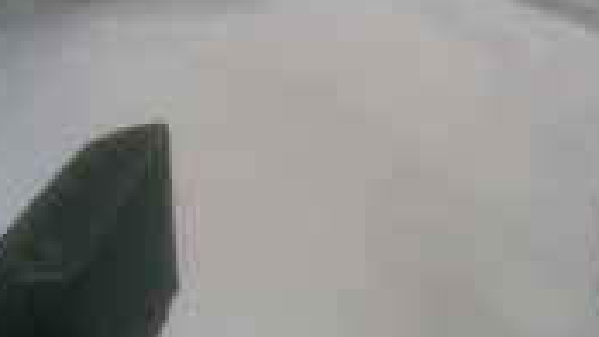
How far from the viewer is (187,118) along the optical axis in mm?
245

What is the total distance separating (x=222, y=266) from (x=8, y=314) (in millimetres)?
137

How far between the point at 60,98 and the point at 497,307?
17.3 centimetres

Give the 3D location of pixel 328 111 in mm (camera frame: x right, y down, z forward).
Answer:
(9, -18, 230)

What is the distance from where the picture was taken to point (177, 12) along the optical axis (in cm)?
28.5

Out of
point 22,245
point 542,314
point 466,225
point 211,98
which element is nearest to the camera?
point 22,245

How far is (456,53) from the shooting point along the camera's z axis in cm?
23.1

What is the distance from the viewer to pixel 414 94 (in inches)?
8.86

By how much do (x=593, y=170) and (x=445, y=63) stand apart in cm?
5.9

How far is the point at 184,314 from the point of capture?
19.9cm

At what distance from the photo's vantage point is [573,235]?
0.182 meters

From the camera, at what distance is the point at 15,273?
0.068 m

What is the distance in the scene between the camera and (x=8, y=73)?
290 millimetres

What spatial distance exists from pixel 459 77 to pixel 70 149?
0.129 m

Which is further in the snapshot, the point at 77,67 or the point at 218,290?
the point at 77,67

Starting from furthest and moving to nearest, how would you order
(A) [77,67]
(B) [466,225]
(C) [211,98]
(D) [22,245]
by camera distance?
(A) [77,67]
(C) [211,98]
(B) [466,225]
(D) [22,245]

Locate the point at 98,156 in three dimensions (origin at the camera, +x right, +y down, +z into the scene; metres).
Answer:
(-0.024, -0.002, 0.091)

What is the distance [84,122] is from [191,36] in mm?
49

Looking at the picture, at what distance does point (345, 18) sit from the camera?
256 millimetres

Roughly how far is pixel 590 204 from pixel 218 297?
0.321 ft

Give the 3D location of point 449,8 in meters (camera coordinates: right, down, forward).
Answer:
(0.050, -0.053, 0.244)

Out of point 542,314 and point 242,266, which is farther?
point 242,266

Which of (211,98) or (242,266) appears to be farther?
(211,98)
